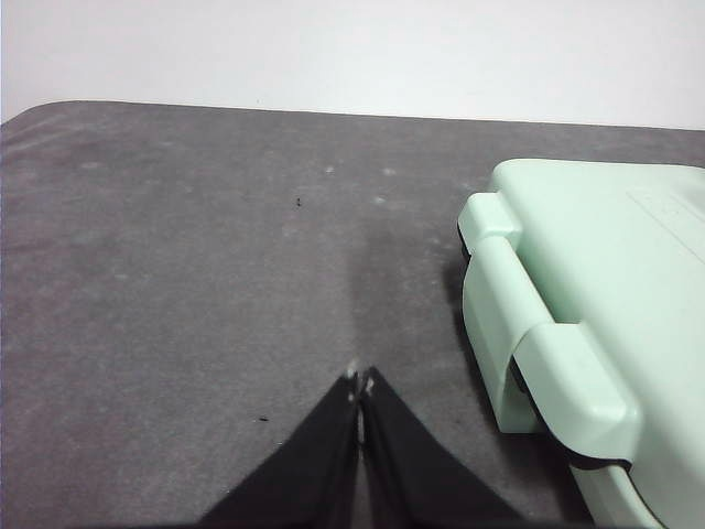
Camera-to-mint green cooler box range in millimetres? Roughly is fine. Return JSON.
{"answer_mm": 216}
